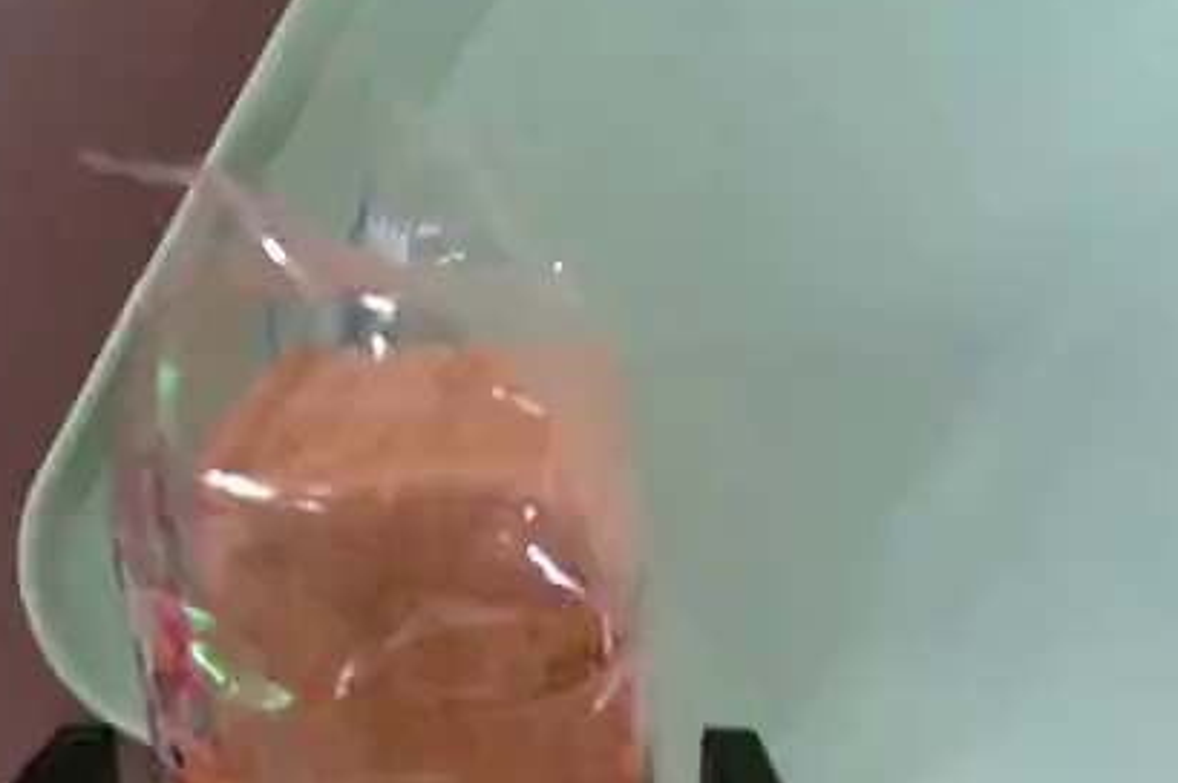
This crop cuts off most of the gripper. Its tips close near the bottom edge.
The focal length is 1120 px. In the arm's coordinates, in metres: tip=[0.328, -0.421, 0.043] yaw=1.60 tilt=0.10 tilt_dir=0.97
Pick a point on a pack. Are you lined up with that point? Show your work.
Pack: at (398, 680)
Where the gripper would land: (415, 755)
Gap right in the picture ≈ -0.002 m
Gap up in the picture ≈ 0.021 m
Picture right, in the arm's axes = (cos(yaw), sin(yaw)) = (cos(1.60), sin(1.60)) = (-0.029, 1.000)
Picture up, in the arm's axes = (-sin(yaw), cos(yaw)) = (-1.000, -0.029)
Move = gap right · picture right + gap up · picture up = -0.002 · (-0.029, 1.000) + 0.021 · (-1.000, -0.029) = (-0.021, -0.003) m
Goal = tip + move = (0.328, -0.421) + (-0.021, -0.003) = (0.307, -0.424) m
Distance to move = √((-0.021)² + (-0.003)²) = 0.021 m
Lined up (within 0.02 m)? 0.021 ≥ 0.02, so no
